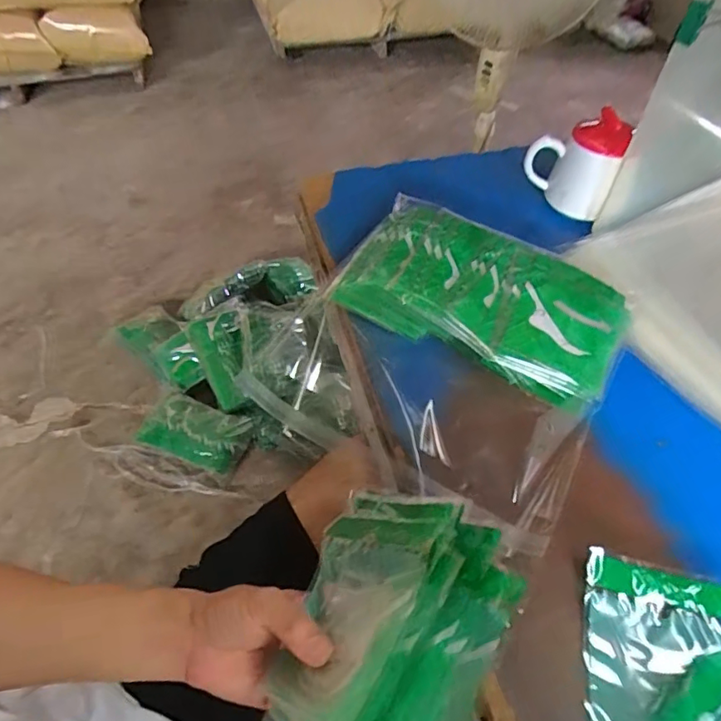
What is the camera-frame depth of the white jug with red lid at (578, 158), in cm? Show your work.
Opposite edges: (611, 106), (558, 212)
Real size across the view ≈ 13.9 cm
Apparent size = √((611 - 558)² + (212 - 106)²) = 119 px
Focal length ≈ 540 px
Distance from the camera = focal length · real size / apparent size = 540 · 13.9 / 119 = 63.1 cm
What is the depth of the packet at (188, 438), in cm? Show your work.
Opposite edges: (147, 416), (246, 451)
Real size across the view ≈ 25.0 cm
Apparent size = √((246 - 147)² + (451 - 416)²) = 105 px
Distance from the camera = focal length · real size / apparent size = 540 · 25.0 / 105 = 128.6 cm
